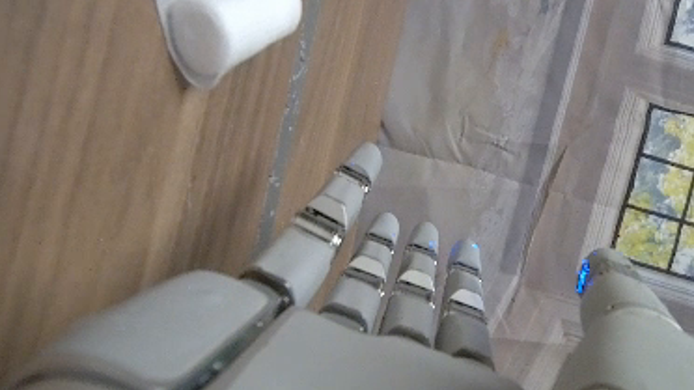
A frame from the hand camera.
Operator: Please give distance of point (36, 215) from point (685, 277). Give it in cm. Tell me briefly.
Robot: ~53.5 cm
Operator: In this picture, how far from the camera is point (120, 15) in cm? Tell me briefly.
Robot: About 12.5 cm.
Operator: How far back from point (230, 2) is point (549, 135) along the optical axis in cm? Tell me briefly.
Robot: 29.7 cm, approximately.
Operator: Which is further off, point (648, 228) or point (36, 215)? Answer in a sentence.
Robot: Point (648, 228) is farther.
Operator: What's the distance from my viewpoint to point (685, 277) in cm? Tell me briefly.
Robot: 39.4 cm, roughly.
Operator: Point (226, 122) — depth in cm? Answer in a sentence.
Robot: I'd estimate 18.1 cm.
